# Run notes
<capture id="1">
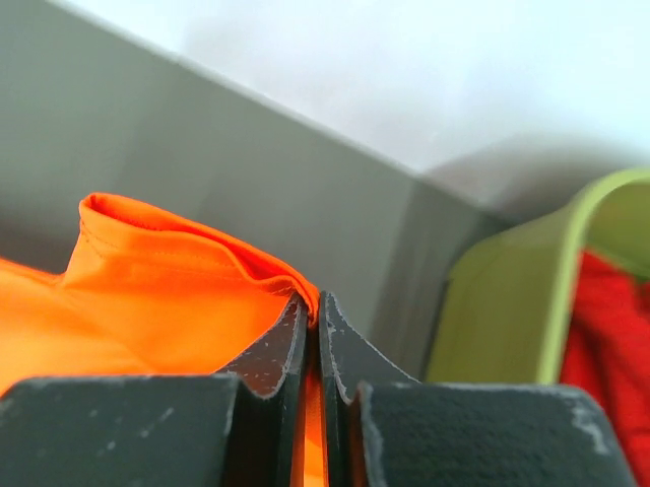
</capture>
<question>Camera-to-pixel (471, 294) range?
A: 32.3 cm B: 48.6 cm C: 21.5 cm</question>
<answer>A</answer>
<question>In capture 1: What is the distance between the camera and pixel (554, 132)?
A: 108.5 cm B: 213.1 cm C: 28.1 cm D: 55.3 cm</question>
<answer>C</answer>
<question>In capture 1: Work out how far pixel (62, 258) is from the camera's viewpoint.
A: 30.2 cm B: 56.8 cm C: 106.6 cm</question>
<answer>A</answer>
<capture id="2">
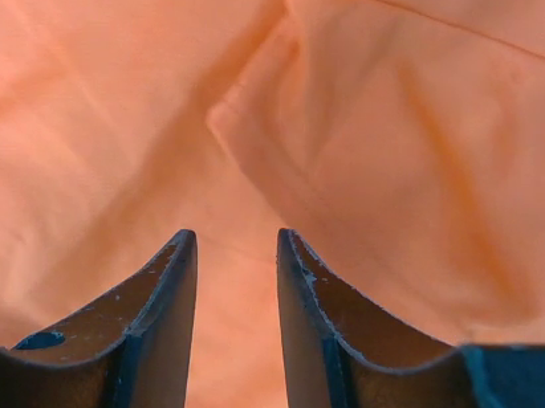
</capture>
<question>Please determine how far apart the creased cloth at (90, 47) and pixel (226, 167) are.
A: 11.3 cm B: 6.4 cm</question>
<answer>B</answer>
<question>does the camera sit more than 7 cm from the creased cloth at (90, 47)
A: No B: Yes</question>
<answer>B</answer>
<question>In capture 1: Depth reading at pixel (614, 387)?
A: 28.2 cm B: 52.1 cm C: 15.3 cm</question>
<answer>A</answer>
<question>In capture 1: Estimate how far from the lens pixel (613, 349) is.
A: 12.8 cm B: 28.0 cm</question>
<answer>B</answer>
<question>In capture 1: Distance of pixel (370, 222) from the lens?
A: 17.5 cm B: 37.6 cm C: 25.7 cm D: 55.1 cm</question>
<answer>B</answer>
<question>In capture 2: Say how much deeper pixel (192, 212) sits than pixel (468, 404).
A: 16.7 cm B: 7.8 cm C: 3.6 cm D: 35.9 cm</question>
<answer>A</answer>
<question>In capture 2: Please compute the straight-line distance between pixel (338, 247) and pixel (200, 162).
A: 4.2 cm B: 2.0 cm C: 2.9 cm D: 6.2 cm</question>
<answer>D</answer>
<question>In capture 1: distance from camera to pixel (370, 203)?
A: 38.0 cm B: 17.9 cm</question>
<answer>A</answer>
